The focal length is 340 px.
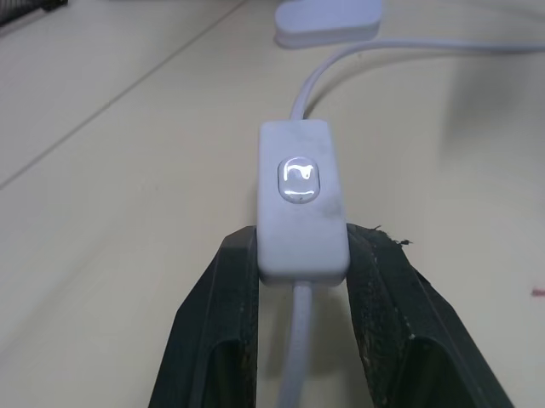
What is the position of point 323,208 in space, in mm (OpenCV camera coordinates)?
(13, 1, 88)

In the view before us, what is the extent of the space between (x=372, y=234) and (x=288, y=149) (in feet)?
0.12

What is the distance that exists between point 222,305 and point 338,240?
3.4 cm

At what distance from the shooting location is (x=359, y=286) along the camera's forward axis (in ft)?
0.25

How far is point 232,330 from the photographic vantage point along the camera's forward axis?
0.06 meters

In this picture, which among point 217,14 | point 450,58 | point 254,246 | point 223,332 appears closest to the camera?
point 223,332

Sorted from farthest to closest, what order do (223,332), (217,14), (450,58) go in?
(217,14) > (450,58) > (223,332)

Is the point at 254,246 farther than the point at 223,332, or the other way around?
the point at 254,246

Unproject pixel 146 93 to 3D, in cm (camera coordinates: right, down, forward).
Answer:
(-8.1, -7.1, 21.2)

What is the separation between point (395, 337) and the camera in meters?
0.06

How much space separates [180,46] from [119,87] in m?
0.06

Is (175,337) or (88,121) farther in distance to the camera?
(88,121)

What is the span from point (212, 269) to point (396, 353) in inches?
1.59

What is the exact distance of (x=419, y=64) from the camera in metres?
0.20

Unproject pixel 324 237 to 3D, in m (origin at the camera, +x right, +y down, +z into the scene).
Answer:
(0.013, 0.008, 0.084)

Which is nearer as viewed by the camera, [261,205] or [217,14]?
[261,205]

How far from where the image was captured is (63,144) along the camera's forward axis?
189mm

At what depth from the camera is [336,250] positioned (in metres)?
0.08

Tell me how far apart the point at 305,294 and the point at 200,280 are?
27 mm

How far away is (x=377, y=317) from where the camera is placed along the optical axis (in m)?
0.07

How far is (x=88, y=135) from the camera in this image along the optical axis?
19.2cm

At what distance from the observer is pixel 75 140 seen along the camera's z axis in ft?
0.62
